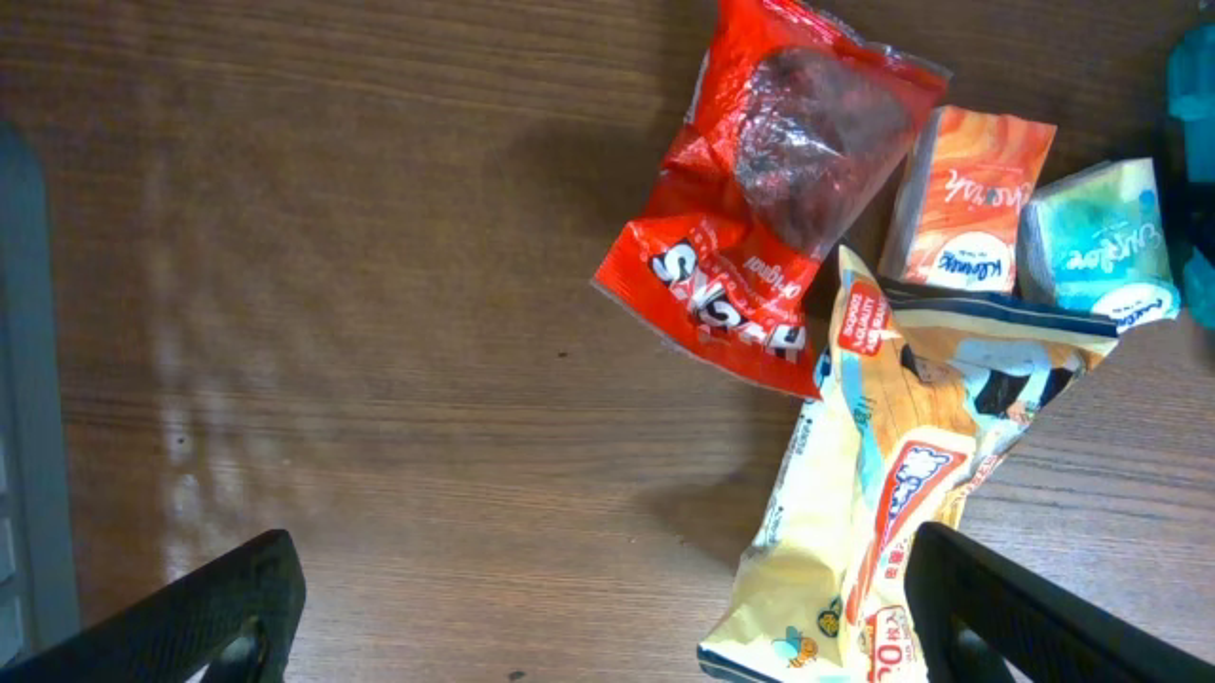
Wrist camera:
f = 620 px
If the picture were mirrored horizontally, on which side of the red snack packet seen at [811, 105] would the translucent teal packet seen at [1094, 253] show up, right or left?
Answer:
left
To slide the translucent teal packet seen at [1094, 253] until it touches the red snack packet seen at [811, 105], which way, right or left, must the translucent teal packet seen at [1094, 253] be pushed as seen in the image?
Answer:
left
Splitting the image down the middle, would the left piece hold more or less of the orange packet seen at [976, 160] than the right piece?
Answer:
less
